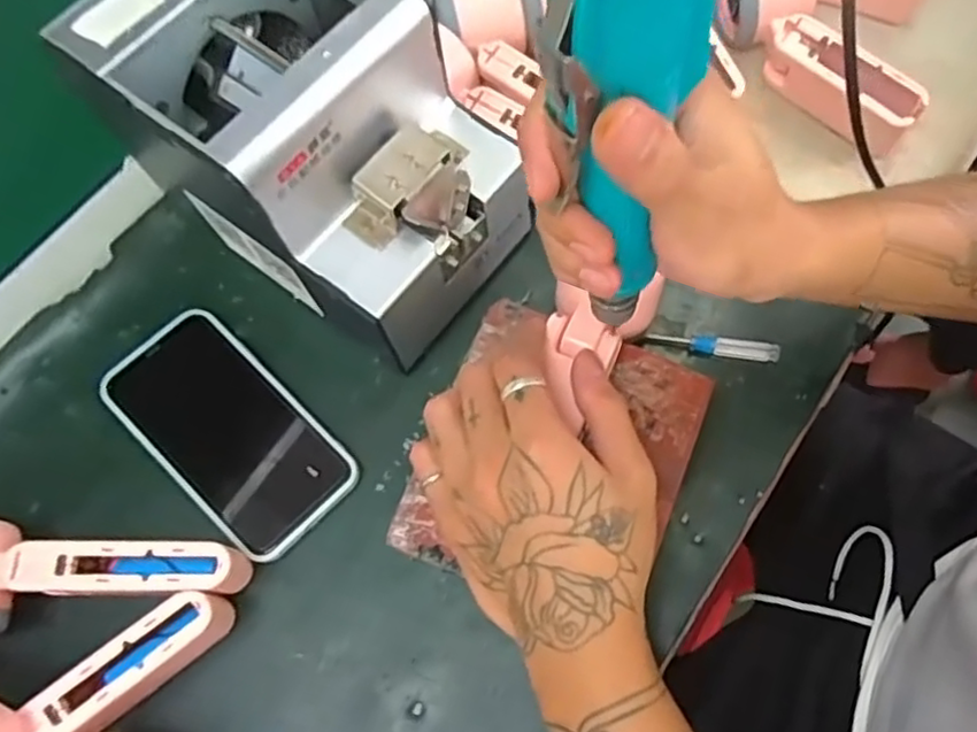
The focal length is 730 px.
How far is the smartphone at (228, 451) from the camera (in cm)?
40.8
